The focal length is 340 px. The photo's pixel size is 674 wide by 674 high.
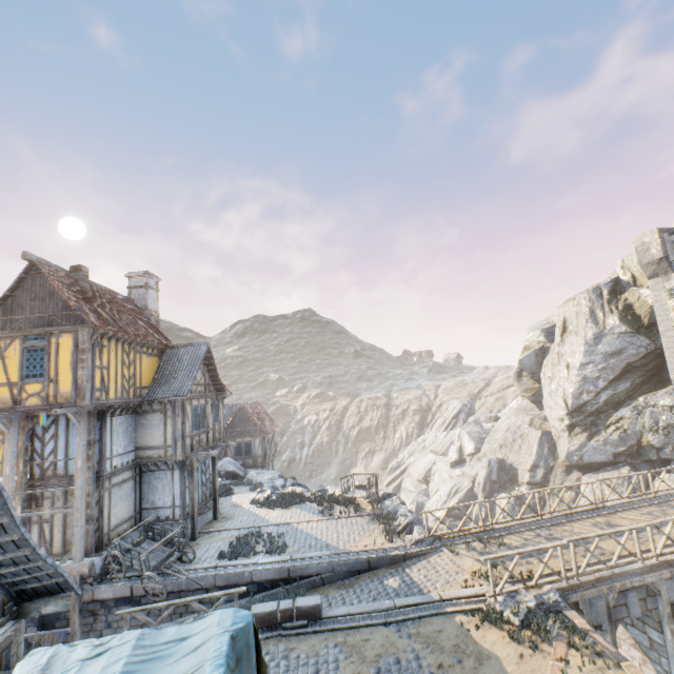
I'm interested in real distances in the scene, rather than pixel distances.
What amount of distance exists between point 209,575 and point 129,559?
11.1 ft

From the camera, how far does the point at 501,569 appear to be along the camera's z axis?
1161 cm

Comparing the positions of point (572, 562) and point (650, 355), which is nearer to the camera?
point (572, 562)

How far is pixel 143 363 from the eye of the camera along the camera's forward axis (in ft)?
55.9

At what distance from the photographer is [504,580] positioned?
10.0m

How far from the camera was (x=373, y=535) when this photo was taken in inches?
604

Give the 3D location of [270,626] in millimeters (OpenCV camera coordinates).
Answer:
(-1944, 8404, 9797)

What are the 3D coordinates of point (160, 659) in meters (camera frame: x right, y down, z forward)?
(-2.59, 4.75, 4.96)

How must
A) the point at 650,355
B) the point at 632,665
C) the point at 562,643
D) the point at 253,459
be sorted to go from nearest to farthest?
the point at 632,665 → the point at 562,643 → the point at 650,355 → the point at 253,459

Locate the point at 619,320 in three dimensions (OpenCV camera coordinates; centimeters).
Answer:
(2083, -120, 2483)

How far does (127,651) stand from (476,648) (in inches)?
319

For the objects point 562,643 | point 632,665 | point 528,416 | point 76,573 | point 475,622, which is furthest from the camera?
point 528,416

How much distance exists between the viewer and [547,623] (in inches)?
343

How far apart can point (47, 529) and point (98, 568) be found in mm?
2839

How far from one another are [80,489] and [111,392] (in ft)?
12.5

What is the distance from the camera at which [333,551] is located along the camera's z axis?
13.8 m

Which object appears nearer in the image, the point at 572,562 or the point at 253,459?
the point at 572,562

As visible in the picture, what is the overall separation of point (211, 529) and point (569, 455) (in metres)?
27.0

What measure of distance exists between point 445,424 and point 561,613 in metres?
40.3

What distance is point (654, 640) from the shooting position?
11.1 m

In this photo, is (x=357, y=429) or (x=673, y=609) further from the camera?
(x=357, y=429)

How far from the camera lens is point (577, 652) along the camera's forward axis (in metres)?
8.08

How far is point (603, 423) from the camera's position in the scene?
25.5 metres
